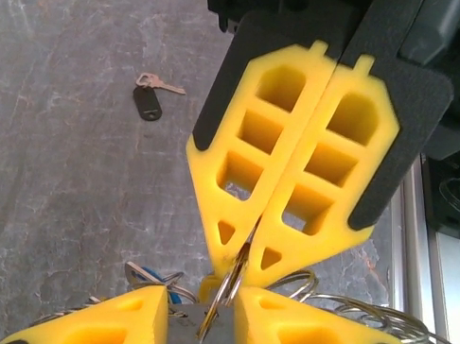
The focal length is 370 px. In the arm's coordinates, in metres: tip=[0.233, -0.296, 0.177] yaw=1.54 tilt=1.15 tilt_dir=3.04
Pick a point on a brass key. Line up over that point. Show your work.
Brass key: at (147, 79)
Where the gripper would land: (188, 333)
Error right in the image ~ -0.034 m
Error up in the image ~ 0.292 m
Image right, in the arm's axes = (cos(yaw), sin(yaw)) = (cos(1.54), sin(1.54)) = (0.031, 1.000)
Image up, in the arm's axes = (-sin(yaw), cos(yaw)) = (-1.000, 0.031)
Move = error right * image right + error up * image up = -0.034 * (0.031, 1.000) + 0.292 * (-1.000, 0.031) = (-0.293, -0.025) m
Target = tip + move = (0.233, -0.296) + (-0.293, -0.025) = (-0.060, -0.321) m
Distance to move = sqrt((-0.293)**2 + (-0.025)**2) = 0.294 m
Lined up before the move (within 0.02 m)? 0.294 >= 0.02, so no
